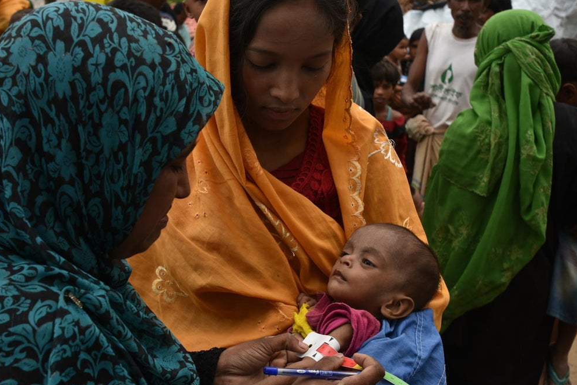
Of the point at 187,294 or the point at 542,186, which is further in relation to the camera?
the point at 542,186

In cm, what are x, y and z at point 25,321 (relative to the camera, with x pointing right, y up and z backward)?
(-44, -22, -106)

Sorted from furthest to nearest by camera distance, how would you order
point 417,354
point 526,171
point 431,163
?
point 431,163, point 526,171, point 417,354

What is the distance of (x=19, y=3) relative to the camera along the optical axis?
5276 mm

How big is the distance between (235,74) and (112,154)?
90cm

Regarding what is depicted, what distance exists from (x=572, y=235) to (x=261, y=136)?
2.49 metres

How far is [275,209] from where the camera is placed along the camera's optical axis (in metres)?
2.03

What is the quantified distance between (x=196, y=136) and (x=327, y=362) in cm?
72

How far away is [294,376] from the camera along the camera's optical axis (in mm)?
1665

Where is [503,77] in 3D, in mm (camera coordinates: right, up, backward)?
(1272, 676, -3740)

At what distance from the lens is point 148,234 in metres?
1.41

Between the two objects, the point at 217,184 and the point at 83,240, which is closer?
the point at 83,240

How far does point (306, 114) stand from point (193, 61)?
0.91 meters

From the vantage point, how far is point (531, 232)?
143 inches

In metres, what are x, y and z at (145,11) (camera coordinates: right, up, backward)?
(-1.14, 1.44, -5.00)

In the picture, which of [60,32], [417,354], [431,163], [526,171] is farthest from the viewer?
[431,163]

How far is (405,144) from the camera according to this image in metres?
5.00

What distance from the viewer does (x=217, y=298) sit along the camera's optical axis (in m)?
2.01

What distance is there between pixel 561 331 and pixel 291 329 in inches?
112

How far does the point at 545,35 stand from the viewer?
3.67 metres

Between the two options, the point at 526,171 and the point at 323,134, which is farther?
the point at 526,171

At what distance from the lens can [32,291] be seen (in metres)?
1.09

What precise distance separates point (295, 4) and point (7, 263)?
3.85 ft
